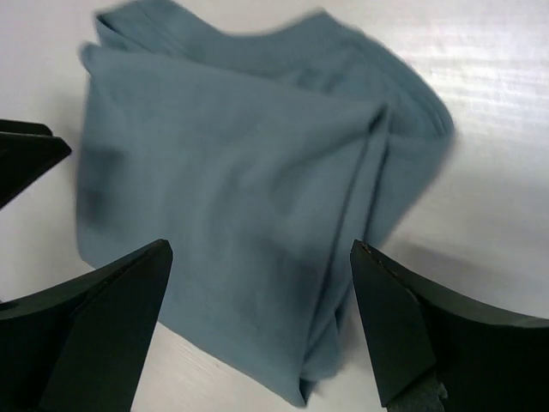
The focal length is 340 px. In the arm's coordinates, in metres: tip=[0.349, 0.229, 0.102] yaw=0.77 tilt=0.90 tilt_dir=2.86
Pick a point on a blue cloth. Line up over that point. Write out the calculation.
Blue cloth: pixel (260, 152)
Where the gripper would land: (332, 222)
Offset right in the image ≈ -0.057 m
Offset up in the image ≈ 0.045 m
Image right, in the arm's axes = (cos(yaw), sin(yaw)) = (cos(0.77), sin(0.77)) = (0.718, 0.696)
Image up, in the arm's axes = (-sin(yaw), cos(yaw)) = (-0.696, 0.718)
Move = offset right * image right + offset up * image up = -0.057 * (0.718, 0.696) + 0.045 * (-0.696, 0.718) = (-0.072, -0.007) m
Goal = tip + move = (0.349, 0.229) + (-0.072, -0.007) = (0.277, 0.222) m
Length of the move = sqrt((-0.072)^2 + (-0.007)^2) = 0.072 m
Lined up before the move (within 0.02 m)? 0.072 >= 0.02, so no
